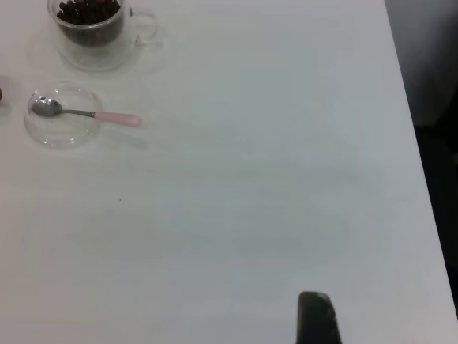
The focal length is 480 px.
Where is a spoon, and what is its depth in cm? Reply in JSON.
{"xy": [46, 107], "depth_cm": 55.8}
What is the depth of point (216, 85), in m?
0.593
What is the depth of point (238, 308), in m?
0.462
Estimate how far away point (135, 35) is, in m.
0.625
